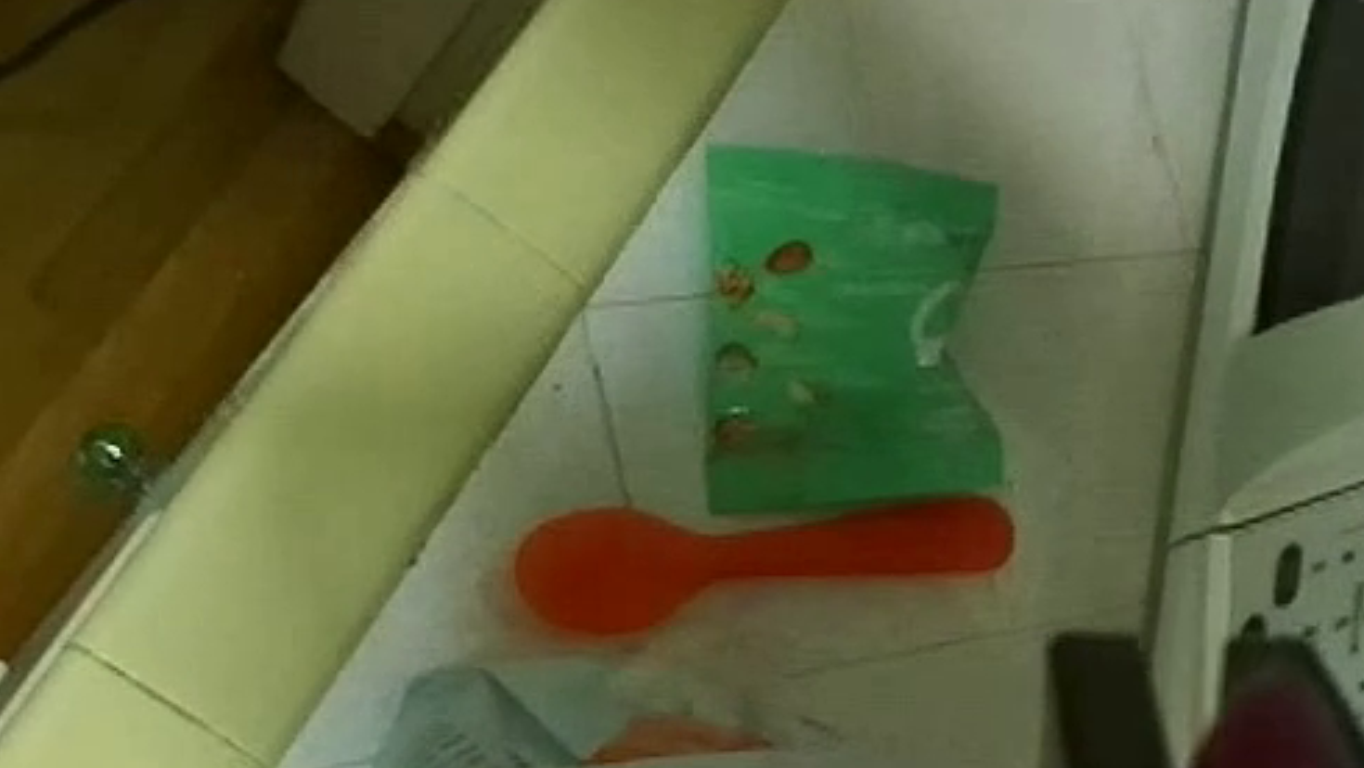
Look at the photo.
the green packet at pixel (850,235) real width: 67 mm
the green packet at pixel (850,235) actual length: 98 mm
